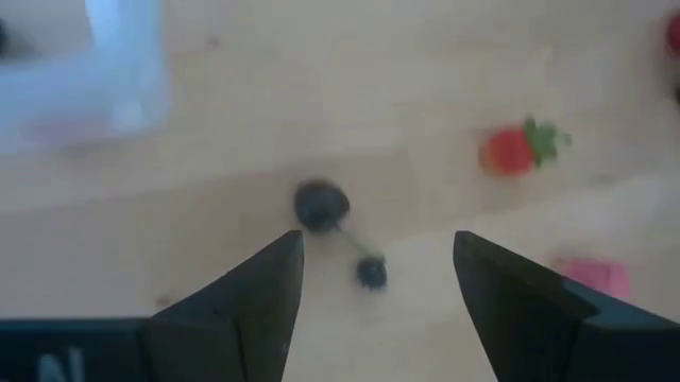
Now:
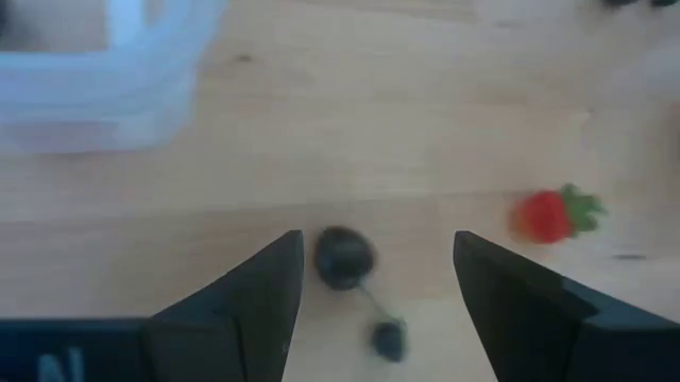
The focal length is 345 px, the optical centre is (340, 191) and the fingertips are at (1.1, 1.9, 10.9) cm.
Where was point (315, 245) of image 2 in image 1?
[294, 198]
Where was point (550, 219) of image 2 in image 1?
[518, 152]
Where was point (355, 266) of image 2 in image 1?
[332, 212]
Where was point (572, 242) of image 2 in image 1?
[540, 171]
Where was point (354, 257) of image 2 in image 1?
[330, 205]
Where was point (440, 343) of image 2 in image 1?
[418, 272]
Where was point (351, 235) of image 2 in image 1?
[325, 185]
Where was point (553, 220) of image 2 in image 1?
[520, 153]
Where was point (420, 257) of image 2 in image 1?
[393, 198]
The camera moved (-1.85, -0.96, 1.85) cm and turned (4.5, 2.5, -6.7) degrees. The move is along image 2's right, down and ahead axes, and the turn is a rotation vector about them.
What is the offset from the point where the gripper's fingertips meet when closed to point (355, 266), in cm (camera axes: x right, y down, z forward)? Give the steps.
In image 1: (332, 212)
Lens distortion: small
With the camera's turn undone = (332, 212) rotated by (-4.5, -2.5, 6.7) degrees = (313, 237)
Disparity in x = 313 - 355 = -42 px
Pixels from centre = 313 - 340 = -27 px
Depth = (focal length * move right - pixels from centre * move ahead) / disparity = (345 * (-1.85) - (-27) * 1.85) / (-42) = (-638.25 - (-49.95)) / (-42) = -588.3 / (-42) = 14.0 cm
Right of the camera = (x - centre x) * depth / focal length = (355 - 340) * 14.0 / 345 = 0.6 cm
Down from the camera = (y - centre y) * depth / focal length = (266 - 191) * 14.0 / 345 = 3.0 cm
From the fingertips = (right, down, depth) - fingertips = (0.6, 3.0, 14.0) - (1.1, 1.9, 10.9) = (-0.5, 1.1, 3.1) cm
Between the fingers? no
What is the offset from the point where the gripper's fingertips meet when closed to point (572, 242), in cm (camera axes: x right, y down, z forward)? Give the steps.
In image 1: (540, 171)
Lens distortion: small
With the camera's turn undone = (540, 171) rotated by (-4.5, -2.5, 6.7) degrees = (520, 220)
Disparity in x = 520 - 572 = -52 px
Pixels from centre = 520 - 340 = 180 px
Depth = (focal length * move right - pixels from centre * move ahead) / disparity = (345 * (-1.85) - 180 * 1.85) / (-52) = (-638.25 - 333) / (-52) = -971.25 / (-52) = 18.7 cm
Right of the camera = (x - centre x) * depth / focal length = (572 - 340) * 18.7 / 345 = 12.6 cm
Down from the camera = (y - centre y) * depth / focal length = (242 - 191) * 18.7 / 345 = 2.8 cm
From the fingertips = (right, down, depth) - fingertips = (12.6, 2.8, 18.7) - (1.1, 1.9, 10.9) = (11.5, 0.9, 7.8) cm
Between the fingers? no
